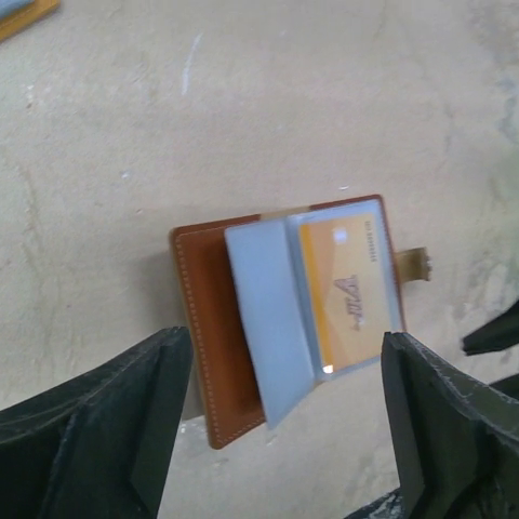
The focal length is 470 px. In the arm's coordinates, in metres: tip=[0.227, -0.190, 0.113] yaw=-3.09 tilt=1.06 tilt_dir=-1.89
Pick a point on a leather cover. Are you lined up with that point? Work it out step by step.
Leather cover: pixel (234, 411)
Going straight down, the gripper lands at: (202, 331)
Gap right in the picture ~ 0.018 m
Gap up in the picture ~ -0.037 m
Picture right, in the arm's axes = (cos(yaw), sin(yaw)) = (cos(-3.09), sin(-3.09)) = (-0.999, -0.052)
Picture up, in the arm's axes = (-sin(yaw), cos(yaw)) = (0.052, -0.999)
Move = gap right * picture right + gap up * picture up = 0.018 * (-0.999, -0.052) + (-0.037) * (0.052, -0.999) = (-0.020, 0.036) m
Goal = tip + move = (0.227, -0.190) + (-0.020, 0.036) = (0.207, -0.154) m
Distance to move = sqrt((-0.020)**2 + 0.036**2) = 0.041 m
Lined up (within 0.02 m)? 0.041 >= 0.02, so no
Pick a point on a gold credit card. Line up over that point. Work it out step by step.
Gold credit card: pixel (338, 240)
Going straight down, the gripper lands at: (202, 331)
Gap right in the picture ~ 0.086 m
Gap up in the picture ~ 0.051 m
Picture right, in the arm's axes = (cos(yaw), sin(yaw)) = (cos(-3.09), sin(-3.09)) = (-0.999, -0.052)
Picture up, in the arm's axes = (-sin(yaw), cos(yaw)) = (0.052, -0.999)
Move = gap right * picture right + gap up * picture up = 0.086 * (-0.999, -0.052) + 0.051 * (0.052, -0.999) = (-0.083, -0.055) m
Goal = tip + move = (0.227, -0.190) + (-0.083, -0.055) = (0.144, -0.245) m
Distance to move = sqrt((-0.083)**2 + (-0.055)**2) = 0.100 m
Already lined up (within 0.02 m)? 0.100 >= 0.02, so no
